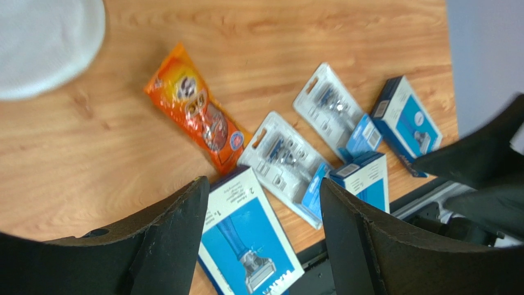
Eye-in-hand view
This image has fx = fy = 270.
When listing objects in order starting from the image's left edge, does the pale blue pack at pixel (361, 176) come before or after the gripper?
after
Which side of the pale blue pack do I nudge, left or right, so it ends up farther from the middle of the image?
left
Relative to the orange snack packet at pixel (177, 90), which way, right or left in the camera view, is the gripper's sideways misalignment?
right
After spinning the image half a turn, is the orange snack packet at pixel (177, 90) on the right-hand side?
yes
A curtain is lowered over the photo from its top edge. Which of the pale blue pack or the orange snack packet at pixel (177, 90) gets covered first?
the orange snack packet
